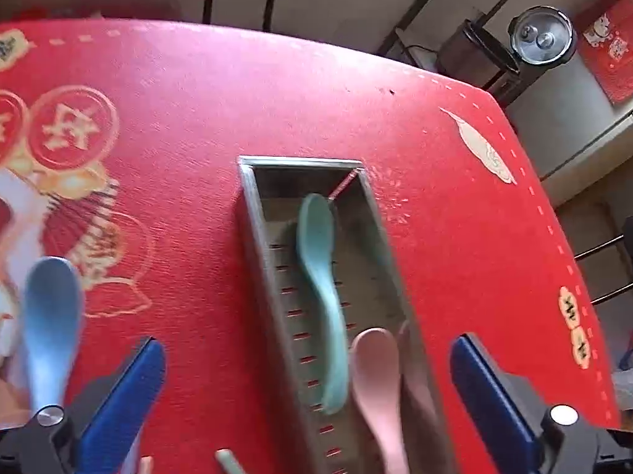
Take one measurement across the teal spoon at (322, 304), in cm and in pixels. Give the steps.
Actual size: about 14.7 cm
Endpoints: (310, 194), (334, 412)
Size in pixels = sqrt((334 - 310)^2 + (412 - 194)^2) = 219 px
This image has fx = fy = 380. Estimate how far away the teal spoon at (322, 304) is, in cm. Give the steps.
Distance from the camera = focal length * actual size / size in pixels = 380 * 14.7 / 219 = 25.5 cm
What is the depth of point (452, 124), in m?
0.452
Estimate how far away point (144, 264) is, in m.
0.218
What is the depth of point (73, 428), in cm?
6.5
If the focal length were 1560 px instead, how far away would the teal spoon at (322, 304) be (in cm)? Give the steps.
Distance from the camera = focal length * actual size / size in pixels = 1560 * 14.7 / 219 = 104.7 cm
